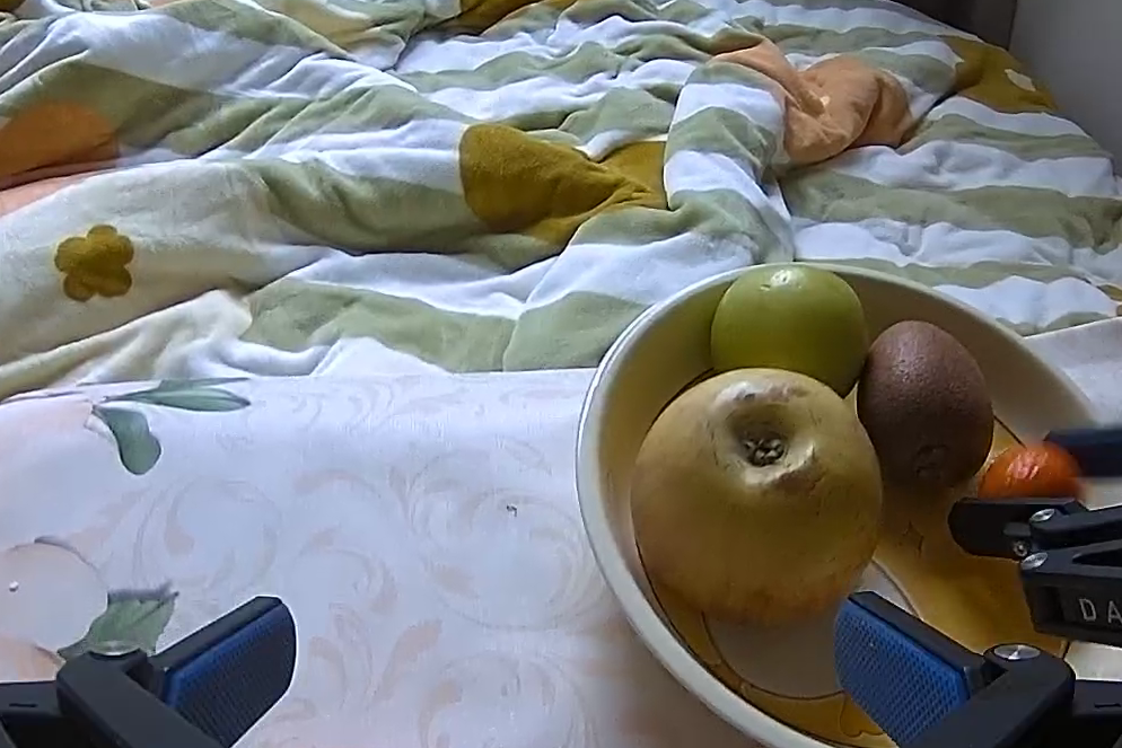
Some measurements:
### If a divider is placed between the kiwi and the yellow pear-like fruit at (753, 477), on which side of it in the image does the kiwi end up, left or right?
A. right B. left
A. right

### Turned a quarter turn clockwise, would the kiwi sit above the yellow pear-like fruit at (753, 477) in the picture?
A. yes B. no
B. no

